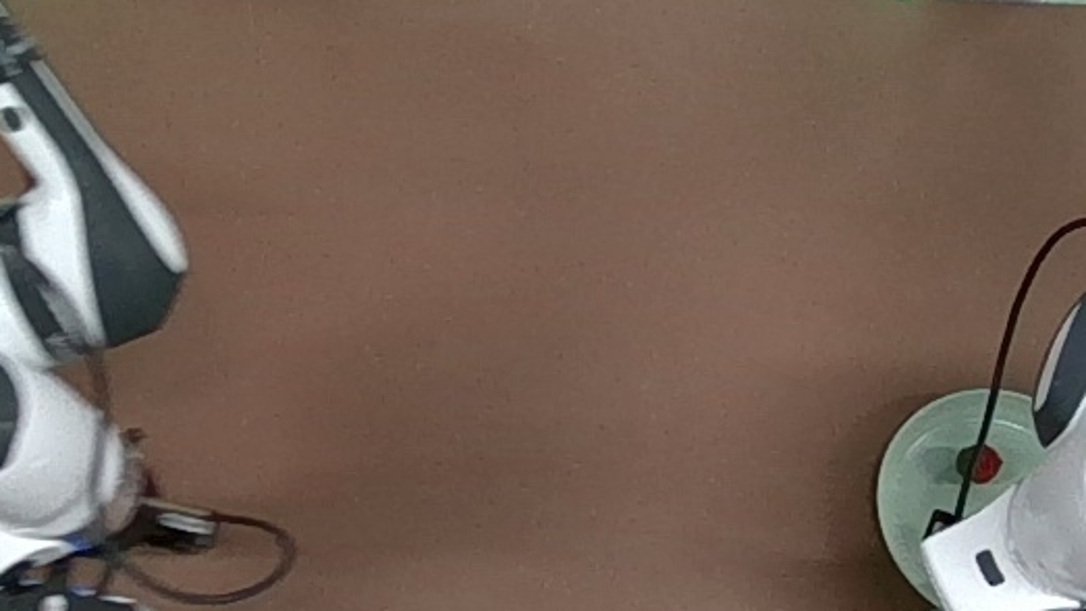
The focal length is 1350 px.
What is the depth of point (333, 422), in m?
1.117
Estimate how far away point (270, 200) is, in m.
1.181
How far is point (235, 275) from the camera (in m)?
1.158
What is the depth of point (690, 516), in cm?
109.0
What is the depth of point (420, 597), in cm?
106.9
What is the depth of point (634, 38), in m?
1.232
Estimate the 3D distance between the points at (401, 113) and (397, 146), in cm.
3.4
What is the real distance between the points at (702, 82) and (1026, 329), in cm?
35.3
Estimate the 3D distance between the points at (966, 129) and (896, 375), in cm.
24.8
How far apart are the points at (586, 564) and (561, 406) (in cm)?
13.4
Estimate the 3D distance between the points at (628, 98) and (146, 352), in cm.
48.2
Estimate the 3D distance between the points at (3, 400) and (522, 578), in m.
0.495
